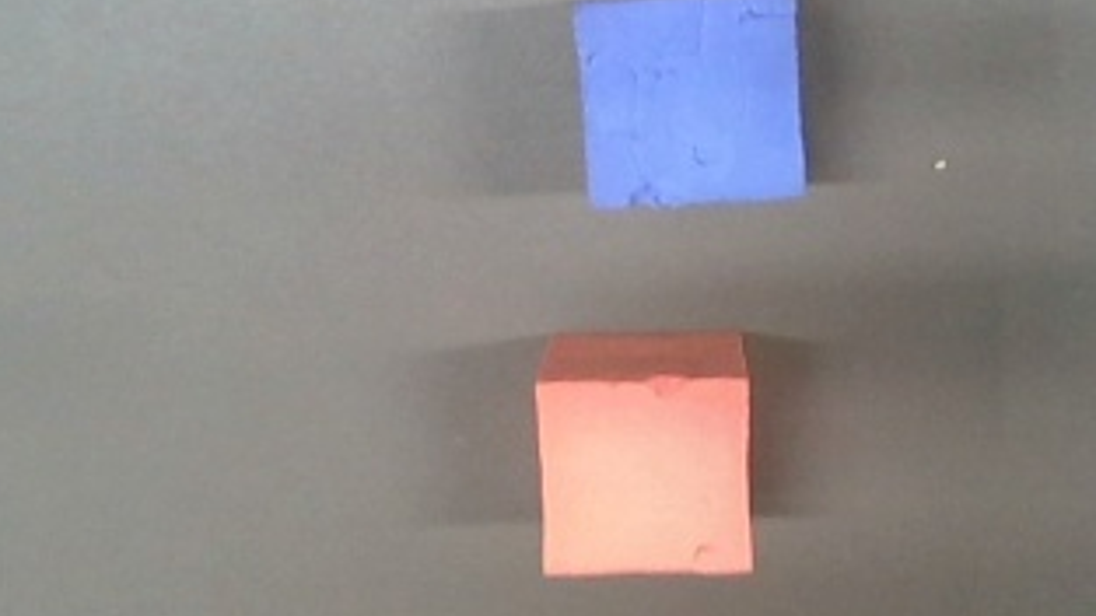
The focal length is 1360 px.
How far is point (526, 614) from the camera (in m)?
0.468
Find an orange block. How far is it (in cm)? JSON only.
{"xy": [646, 414], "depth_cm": 39.5}
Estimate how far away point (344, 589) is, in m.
0.467
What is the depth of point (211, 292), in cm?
45.0
